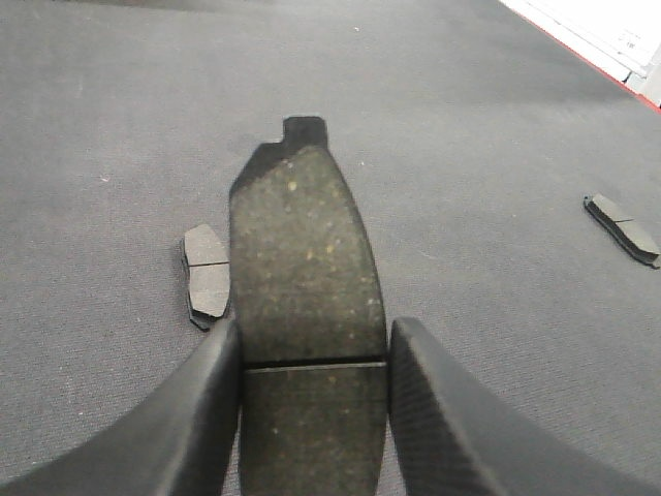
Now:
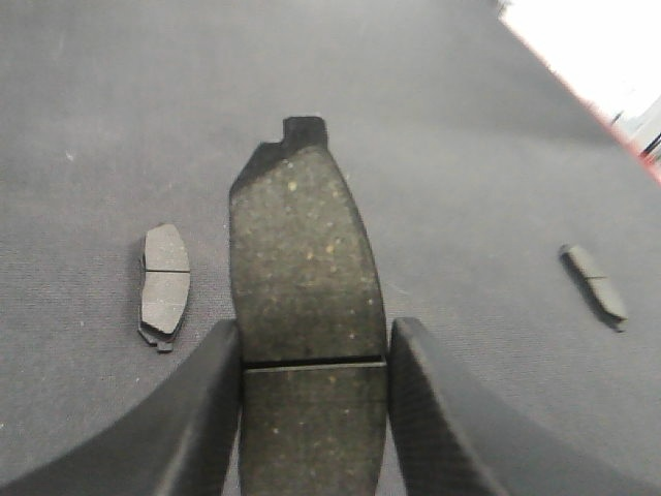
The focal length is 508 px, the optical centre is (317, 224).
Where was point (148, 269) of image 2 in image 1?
[190, 264]
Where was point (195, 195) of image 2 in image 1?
[223, 198]
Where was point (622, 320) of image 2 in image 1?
[656, 257]
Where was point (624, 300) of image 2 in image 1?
[654, 238]
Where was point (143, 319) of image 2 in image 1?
[193, 308]
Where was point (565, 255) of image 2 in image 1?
[589, 205]
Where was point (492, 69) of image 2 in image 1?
[489, 47]
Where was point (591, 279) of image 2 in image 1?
[618, 223]
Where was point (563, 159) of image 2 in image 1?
[573, 118]
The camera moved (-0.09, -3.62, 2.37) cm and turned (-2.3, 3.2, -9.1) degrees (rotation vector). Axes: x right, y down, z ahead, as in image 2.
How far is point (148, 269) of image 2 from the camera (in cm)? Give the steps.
In image 1: (190, 264)
Lens distortion: small
Corrected for the turn = (190, 264) rotated by (2.3, -3.2, 9.1) degrees = (157, 221)
Shift in y = 221 - 269 = -48 px
Pixels from centre = 221 - 224 = -3 px
Depth = (focal length * move down - pixels from centre * move ahead) / shift = (508 * (-3.62) - (-3) * 2.37) / (-48) = (-1838.96 - (-7.11)) / (-48) = -1831.85 / (-48) = 38.2 cm
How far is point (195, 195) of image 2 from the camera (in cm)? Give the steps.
In image 1: (223, 198)
Lens distortion: small
Corrected for the turn = (223, 198) rotated by (2.3, -3.2, 9.1) degrees = (200, 160)
Shift in y = 160 - 195 = -35 px
Pixels from centre = 160 - 224 = -64 px
Depth = (focal length * move down - pixels from centre * move ahead) / shift = (508 * (-3.62) - (-64) * 2.37) / (-35) = (-1838.96 - (-151.68)) / (-35) = -1687.28 / (-35) = 48.2 cm
